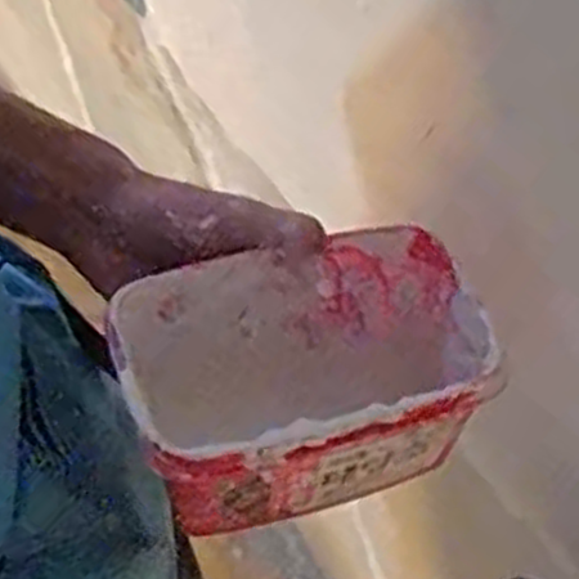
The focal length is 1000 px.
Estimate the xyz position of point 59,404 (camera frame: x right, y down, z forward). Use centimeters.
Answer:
(-11.0, 5.6, 48.7)

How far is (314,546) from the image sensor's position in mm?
1517

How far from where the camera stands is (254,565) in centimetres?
154.4

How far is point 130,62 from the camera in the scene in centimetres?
111.3

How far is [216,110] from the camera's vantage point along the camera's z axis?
2.915ft

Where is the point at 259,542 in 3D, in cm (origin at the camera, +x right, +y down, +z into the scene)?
(-4.8, 40.1, 155.2)

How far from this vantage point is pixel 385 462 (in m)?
0.439

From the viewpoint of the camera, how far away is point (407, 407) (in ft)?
1.335

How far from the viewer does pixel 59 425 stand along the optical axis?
1.604 ft

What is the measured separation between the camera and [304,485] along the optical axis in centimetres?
42.6

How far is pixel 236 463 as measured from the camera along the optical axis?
38.9 centimetres
